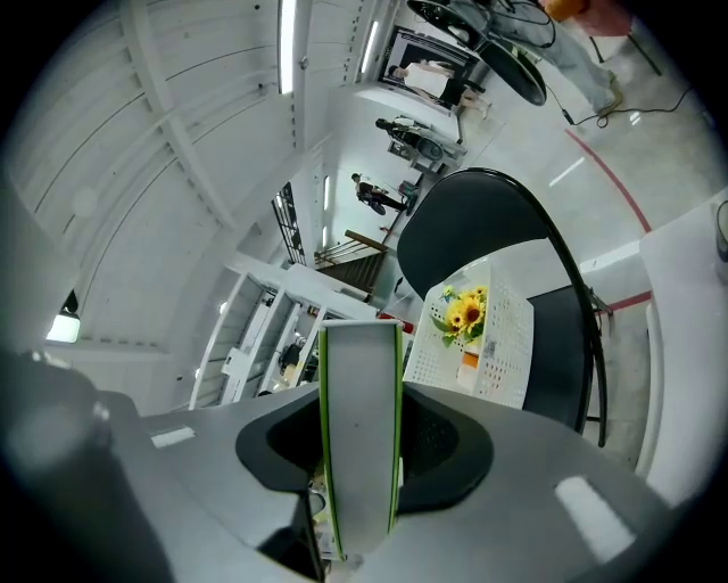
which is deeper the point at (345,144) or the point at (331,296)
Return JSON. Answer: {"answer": "point at (345,144)"}
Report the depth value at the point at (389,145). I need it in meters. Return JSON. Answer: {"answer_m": 3.03}
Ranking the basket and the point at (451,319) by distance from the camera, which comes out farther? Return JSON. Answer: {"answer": "point at (451,319)"}
